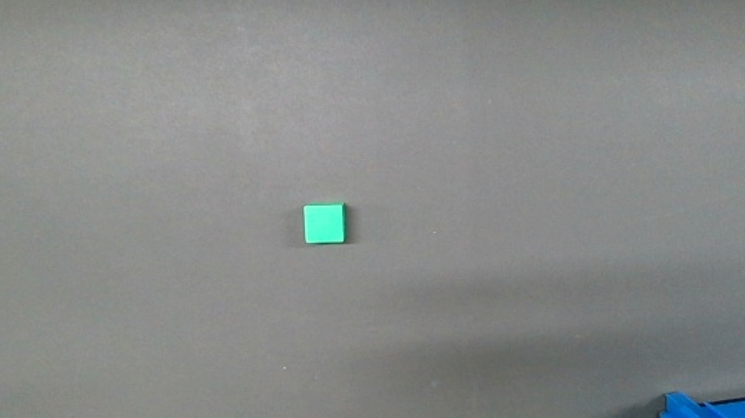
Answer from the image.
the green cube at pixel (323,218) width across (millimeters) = 38
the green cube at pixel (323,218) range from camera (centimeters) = 50.4
